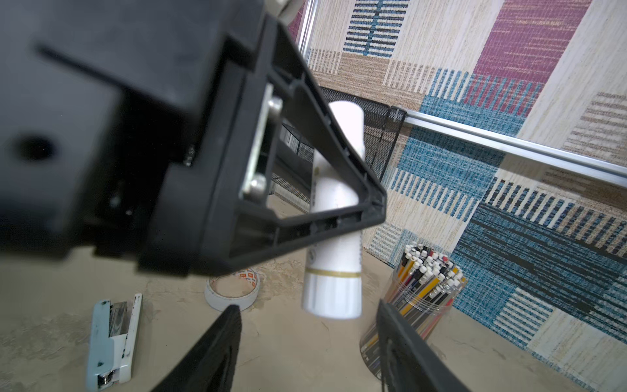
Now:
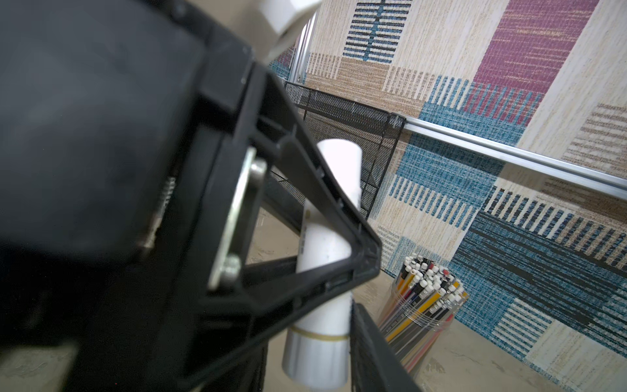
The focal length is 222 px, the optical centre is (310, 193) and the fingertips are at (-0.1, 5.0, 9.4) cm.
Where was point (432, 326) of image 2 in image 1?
[432, 311]
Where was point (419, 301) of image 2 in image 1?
[419, 286]
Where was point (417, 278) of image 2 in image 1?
[417, 264]
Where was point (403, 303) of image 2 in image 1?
[403, 289]
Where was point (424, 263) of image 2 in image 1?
[424, 251]
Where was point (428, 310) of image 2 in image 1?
[428, 295]
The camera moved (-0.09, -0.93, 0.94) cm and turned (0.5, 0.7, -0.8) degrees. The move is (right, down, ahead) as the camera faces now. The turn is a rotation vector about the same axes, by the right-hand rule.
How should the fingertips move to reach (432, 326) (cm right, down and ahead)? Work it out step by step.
Same point in image 1: (432, 311)
Lens distortion: small
Corrected for the turn = (432, 311) rotated by (-0.5, -0.7, 0.8) degrees = (427, 314)
Shift in y = 314 - 326 = -12 px
Pixels from centre = 314 - 193 = 121 px
Depth = (focal length · move down - pixels from centre · move ahead) / shift = (222 · (-0.93) - 121 · 0.94) / (-12) = (-206.46 - 113.74) / (-12) = -320.2 / (-12) = 26.7 cm
Right of the camera ≈ 14.8 cm
Down from the camera ≈ 15.1 cm
Offset = (right, down, depth) - fingertips = (14.8, 15.1, 26.7) - (-0.1, 5.0, 9.4) = (14.9, 10.1, 17.3) cm
Would the fingertips close on that exact spot? no
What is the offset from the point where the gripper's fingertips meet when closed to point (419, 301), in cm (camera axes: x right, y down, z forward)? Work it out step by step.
Same point in image 1: (419, 286)
Lens distortion: small, but non-square pixels can throw off triangulation
Depth by eye ≈ 27.7 cm
Right of the camera ≈ 13.7 cm
Down from the camera ≈ 12.7 cm
Offset = (right, down, depth) - fingertips = (13.7, 12.7, 27.7) - (-0.1, 5.0, 9.4) = (13.8, 7.7, 18.3) cm
Would the fingertips close on that exact spot? no
